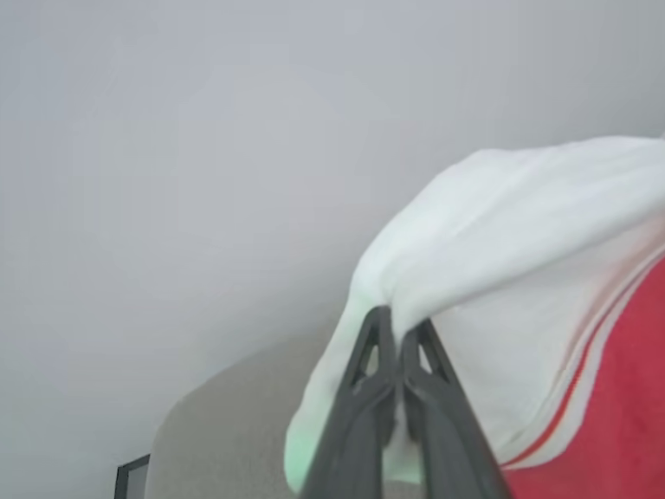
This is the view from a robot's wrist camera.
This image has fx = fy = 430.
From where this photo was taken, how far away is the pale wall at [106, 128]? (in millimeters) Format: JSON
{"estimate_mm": 416}
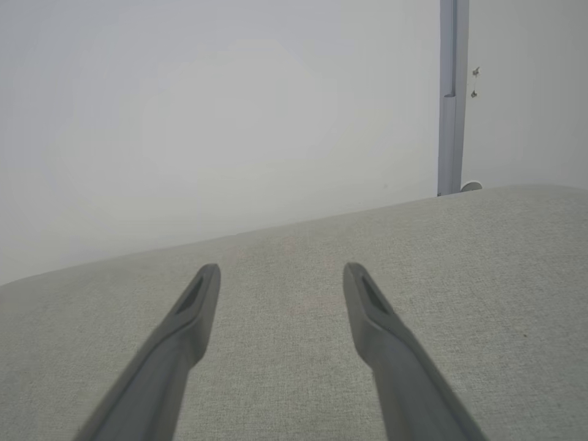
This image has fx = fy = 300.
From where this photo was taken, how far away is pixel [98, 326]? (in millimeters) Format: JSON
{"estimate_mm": 354}
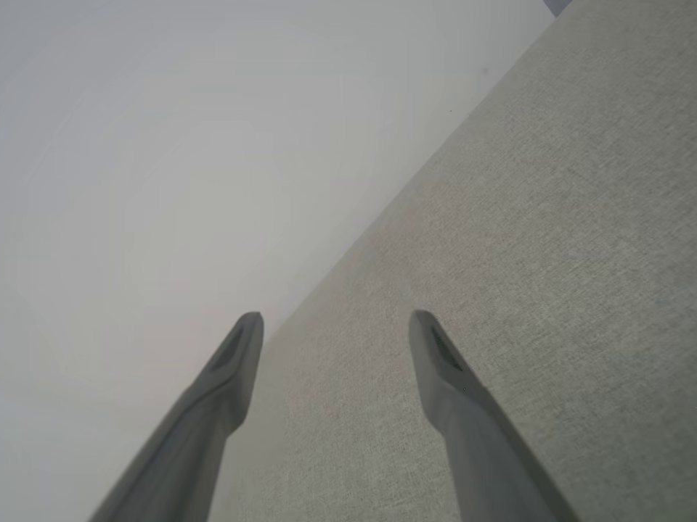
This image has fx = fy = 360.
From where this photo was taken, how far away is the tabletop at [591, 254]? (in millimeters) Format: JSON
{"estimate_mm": 183}
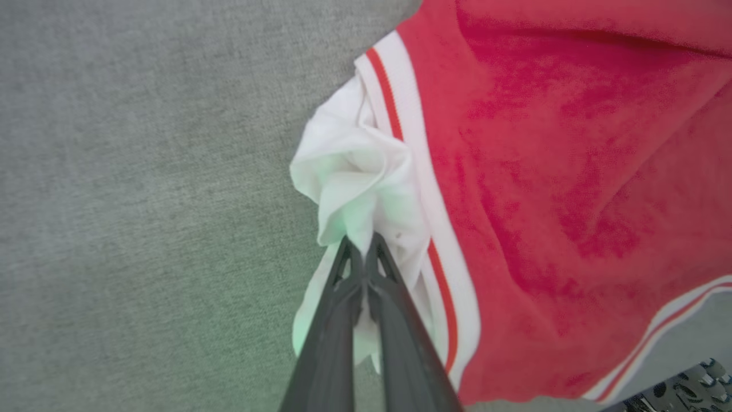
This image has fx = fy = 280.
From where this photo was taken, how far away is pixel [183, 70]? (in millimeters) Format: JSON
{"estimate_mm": 123}
